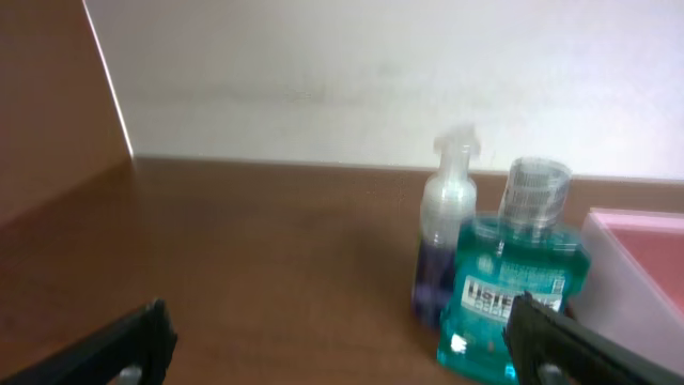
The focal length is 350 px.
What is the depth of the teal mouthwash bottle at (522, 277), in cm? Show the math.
Physical span ≈ 7.7 cm
Endpoints: (461, 236), (564, 306)
Span in pixels = sqrt((564 - 461)^2 + (306 - 236)^2) = 125 px
Depth = focal length * physical span / span in pixels = 350 * 7.7 / 125 = 21.6 cm
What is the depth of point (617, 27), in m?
0.483
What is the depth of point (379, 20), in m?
0.536
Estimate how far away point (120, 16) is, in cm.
60.2
